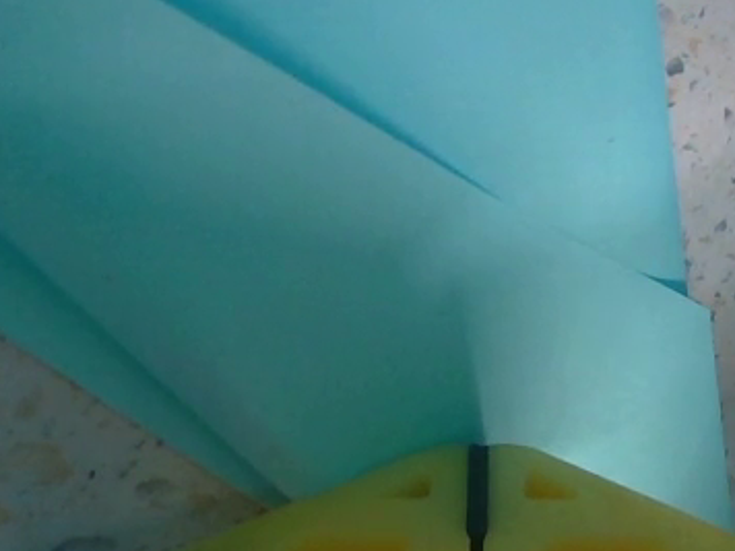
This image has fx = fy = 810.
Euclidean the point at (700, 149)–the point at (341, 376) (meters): 0.05
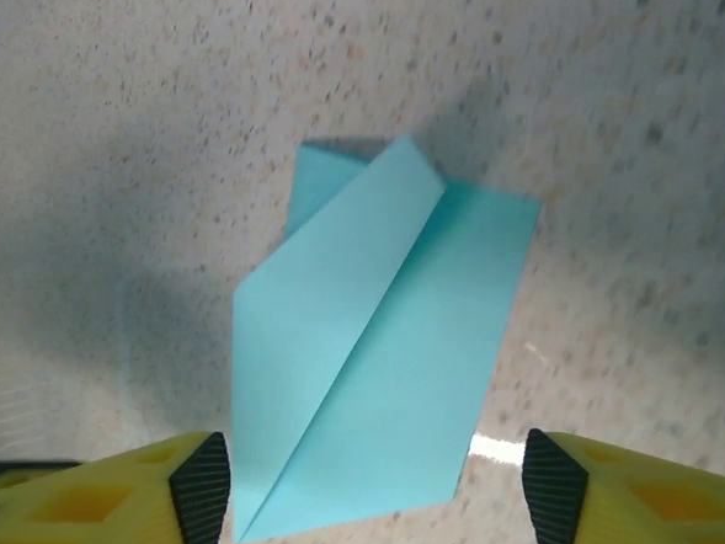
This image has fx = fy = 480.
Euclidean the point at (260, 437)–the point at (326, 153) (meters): 0.12
